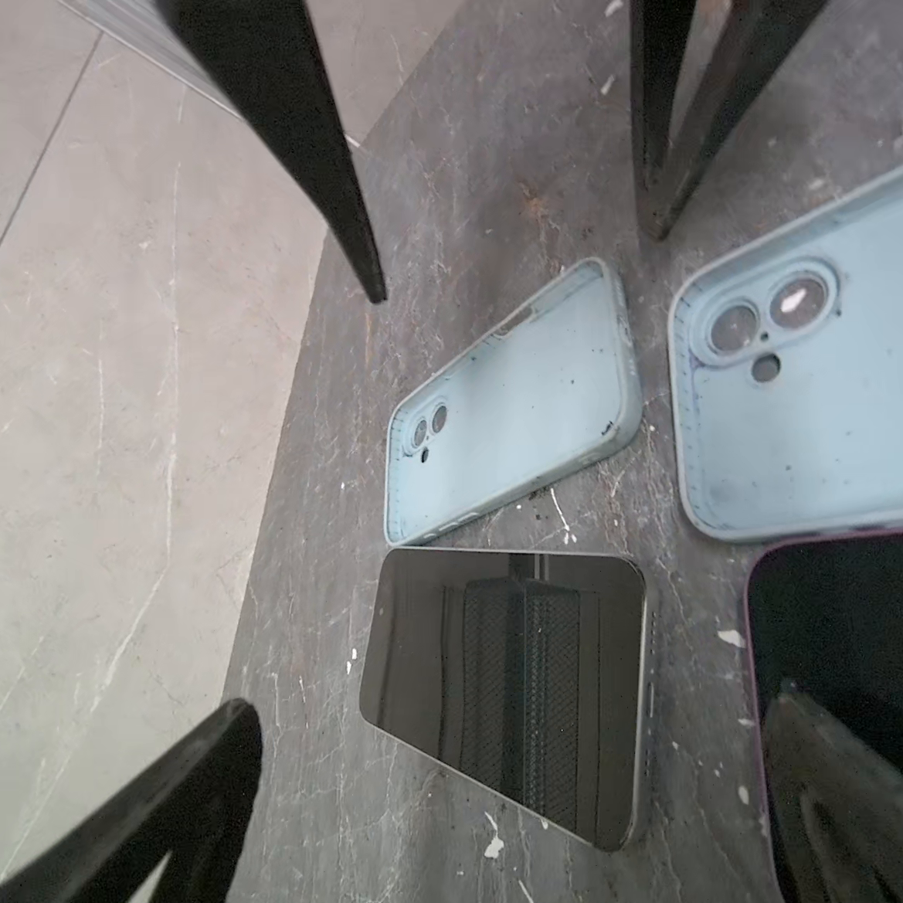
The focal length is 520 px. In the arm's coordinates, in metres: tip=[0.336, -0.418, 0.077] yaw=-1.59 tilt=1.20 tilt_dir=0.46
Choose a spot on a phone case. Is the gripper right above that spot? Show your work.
Phone case: pixel (531, 407)
Spot straight below the gripper: (703, 739)
Offset right in the image: about -0.052 m
Offset up in the image: about 0.116 m
Image right, in the arm's axes = (cos(yaw), sin(yaw)) = (cos(-1.59), sin(-1.59)) = (-0.019, -1.000)
Image up, in the arm's axes = (-sin(yaw), cos(yaw)) = (1.000, -0.019)
Move = offset right * image right + offset up * image up = -0.052 * (-0.019, -1.000) + 0.116 * (1.000, -0.019) = (0.117, 0.050) m
Target = tip + move = (0.336, -0.418) + (0.117, 0.050) = (0.453, -0.368) m
Distance to move = sqrt(0.117^2 + 0.050^2) = 0.127 m
Lined up (within 0.02 m)? 0.127 >= 0.02, so no
